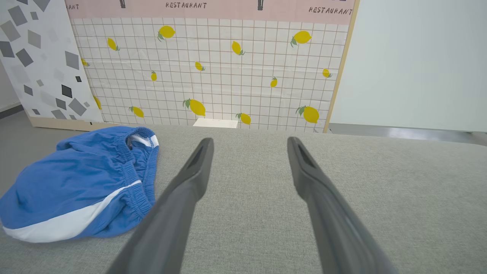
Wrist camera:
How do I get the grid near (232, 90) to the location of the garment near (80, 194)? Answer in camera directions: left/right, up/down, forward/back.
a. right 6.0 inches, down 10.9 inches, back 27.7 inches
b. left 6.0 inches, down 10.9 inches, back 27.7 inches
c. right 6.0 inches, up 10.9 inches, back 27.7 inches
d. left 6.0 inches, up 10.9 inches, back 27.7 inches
b. left 6.0 inches, down 10.9 inches, back 27.7 inches
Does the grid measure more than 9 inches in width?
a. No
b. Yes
b. Yes
